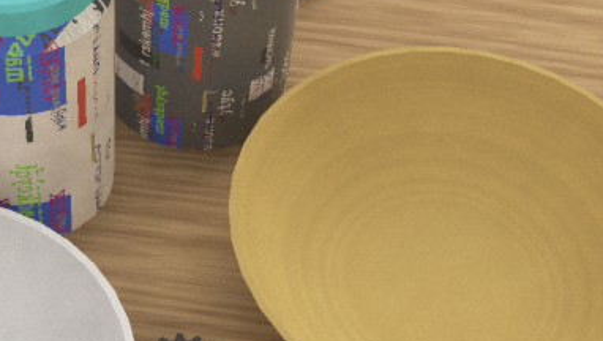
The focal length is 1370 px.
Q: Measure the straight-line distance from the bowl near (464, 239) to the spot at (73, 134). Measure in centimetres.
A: about 17 cm
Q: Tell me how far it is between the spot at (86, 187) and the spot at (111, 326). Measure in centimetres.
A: about 7 cm
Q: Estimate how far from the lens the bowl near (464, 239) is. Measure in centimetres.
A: about 58 cm
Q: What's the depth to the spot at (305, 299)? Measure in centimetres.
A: about 54 cm
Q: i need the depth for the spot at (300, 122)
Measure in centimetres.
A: about 57 cm
